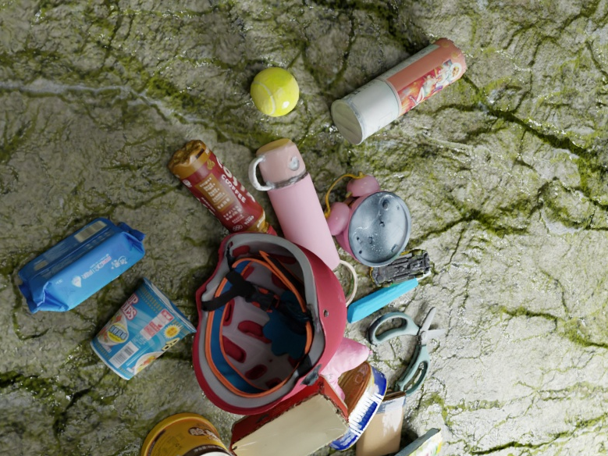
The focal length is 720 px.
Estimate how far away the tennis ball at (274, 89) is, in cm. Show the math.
Edges: (275, 67), (275, 117)
Physical size parallel to the image plane ≈ 6.8 cm
Size in the image = 117 - 67 = 50 px
Depth = focal length * physical size / size in the image = 720 * 6.8 / 50 = 97.9 cm
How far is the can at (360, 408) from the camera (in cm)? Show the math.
Edges: (373, 366), (330, 447)
Physical size parallel to the image plane ≈ 14.8 cm
Size in the image = sqrt((373 - 330)^2 + (447 - 366)^2) = 92 px
Depth = focal length * physical size / size in the image = 720 * 14.8 / 92 = 115.8 cm
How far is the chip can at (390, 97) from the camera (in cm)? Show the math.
Edges: (337, 128), (463, 52)
Physical size parallel to the image plane ≈ 21.9 cm
Size in the image = sqrt((463 - 337)^2 + (128 - 52)^2) = 147 px
Depth = focal length * physical size / size in the image = 720 * 21.9 / 147 = 107.3 cm
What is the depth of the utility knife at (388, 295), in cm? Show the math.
Edges: (347, 316), (429, 273)
Physical size parallel to the image plane ≈ 15.3 cm
Size in the image = sqrt((429 - 347)^2 + (316 - 273)^2) = 93 px
Depth = focal length * physical size / size in the image = 720 * 15.3 / 93 = 118.5 cm
